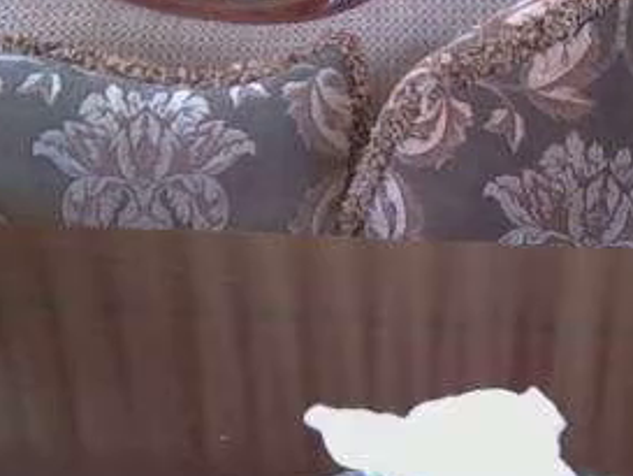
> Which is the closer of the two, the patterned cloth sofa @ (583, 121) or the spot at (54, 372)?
It looks like the spot at (54, 372) is nearer.
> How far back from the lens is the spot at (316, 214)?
1.37 m from the camera.
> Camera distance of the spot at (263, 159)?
The depth is 1.35 m.
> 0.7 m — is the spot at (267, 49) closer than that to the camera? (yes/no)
No.
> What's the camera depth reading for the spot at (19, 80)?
Close to 1.40 m.
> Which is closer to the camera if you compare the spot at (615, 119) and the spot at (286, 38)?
Looks like the spot at (615, 119).
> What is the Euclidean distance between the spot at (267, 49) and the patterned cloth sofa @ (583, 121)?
The distance is about 0.53 m.
